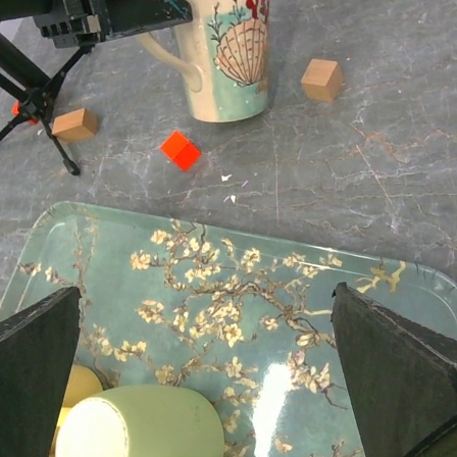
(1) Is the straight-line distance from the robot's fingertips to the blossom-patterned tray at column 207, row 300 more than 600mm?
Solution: no
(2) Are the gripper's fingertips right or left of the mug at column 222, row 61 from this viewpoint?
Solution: left
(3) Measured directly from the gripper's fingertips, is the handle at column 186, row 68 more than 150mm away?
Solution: yes
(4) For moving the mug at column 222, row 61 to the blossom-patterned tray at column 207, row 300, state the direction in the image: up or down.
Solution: down
